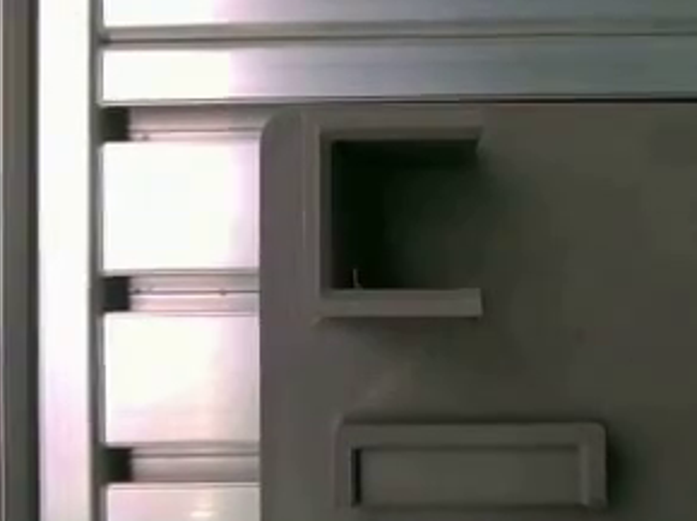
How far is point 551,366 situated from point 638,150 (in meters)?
0.053

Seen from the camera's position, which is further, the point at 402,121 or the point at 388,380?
the point at 388,380

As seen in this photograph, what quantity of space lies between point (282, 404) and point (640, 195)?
0.094m

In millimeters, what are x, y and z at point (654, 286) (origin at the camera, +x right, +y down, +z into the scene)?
(69, 6, 212)

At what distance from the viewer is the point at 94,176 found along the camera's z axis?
230 millimetres

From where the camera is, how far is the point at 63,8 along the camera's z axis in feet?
0.757

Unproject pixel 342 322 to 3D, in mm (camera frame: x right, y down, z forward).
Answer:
(-1, 14, 216)

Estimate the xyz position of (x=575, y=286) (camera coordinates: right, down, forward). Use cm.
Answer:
(5.1, 0.6, 21.3)

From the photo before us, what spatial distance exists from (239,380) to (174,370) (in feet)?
0.051

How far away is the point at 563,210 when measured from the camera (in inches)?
8.42

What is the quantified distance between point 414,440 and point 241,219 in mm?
66

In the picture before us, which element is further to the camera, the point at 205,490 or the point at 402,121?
the point at 205,490

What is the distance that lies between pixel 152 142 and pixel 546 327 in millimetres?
102

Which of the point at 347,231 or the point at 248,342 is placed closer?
the point at 347,231

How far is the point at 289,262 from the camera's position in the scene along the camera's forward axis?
218mm

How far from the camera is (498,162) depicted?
8.48 inches

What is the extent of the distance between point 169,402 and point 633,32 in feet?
0.459

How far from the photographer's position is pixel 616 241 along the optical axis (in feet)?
0.697

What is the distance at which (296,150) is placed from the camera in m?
0.219

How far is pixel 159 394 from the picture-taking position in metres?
0.226

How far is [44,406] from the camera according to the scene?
22.9 centimetres
